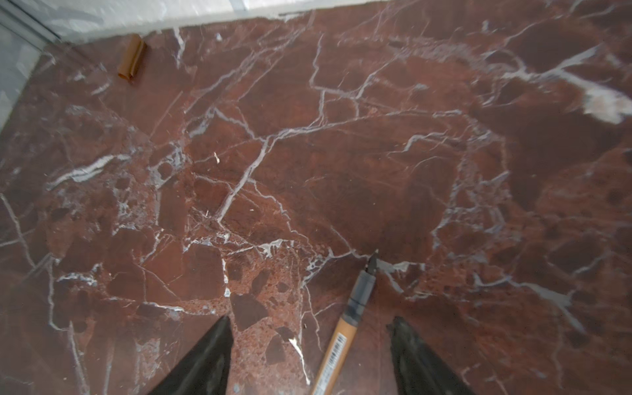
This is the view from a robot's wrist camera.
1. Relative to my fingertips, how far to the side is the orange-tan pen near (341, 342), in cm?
Right by 2.2 cm
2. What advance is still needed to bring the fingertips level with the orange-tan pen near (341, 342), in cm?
2.2 cm
